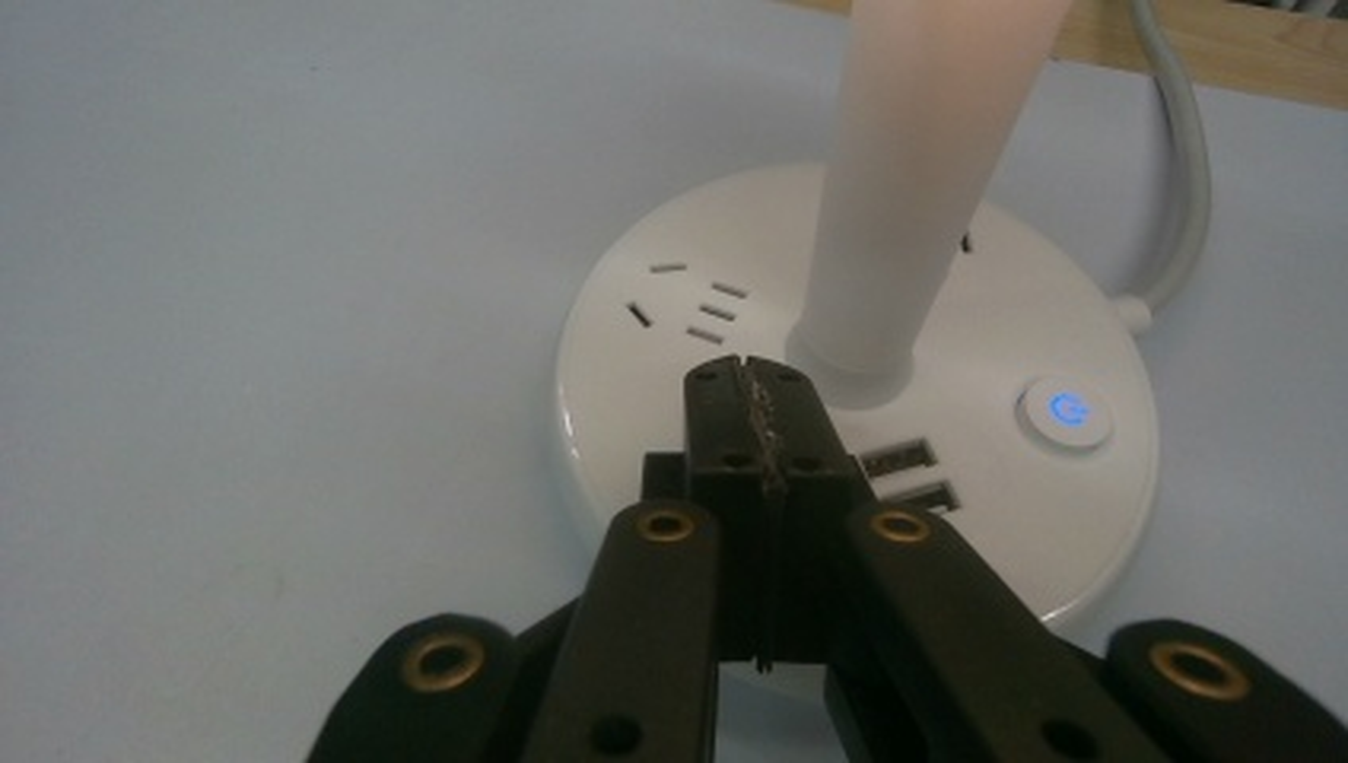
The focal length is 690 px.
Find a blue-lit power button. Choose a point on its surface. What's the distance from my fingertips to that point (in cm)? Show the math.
Where the fingertips would meet: at (727, 434), depth ≈ 11.2 cm
Blue-lit power button: at (1063, 418), depth ≈ 12.4 cm
Forward = object depth - fingertip depth = 12.4 - 11.2 = 1.2 cm
Right of the fingertips ≈ 6.2 cm
Down from the fingertips ≈ -0.2 cm
Total distance = √(forward² + right² + down²) = √(1.2² + 6.2² + (-0.2)²) = 6.3 cm
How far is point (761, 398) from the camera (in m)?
0.093
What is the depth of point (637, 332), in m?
0.140
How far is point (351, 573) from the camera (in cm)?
14.5
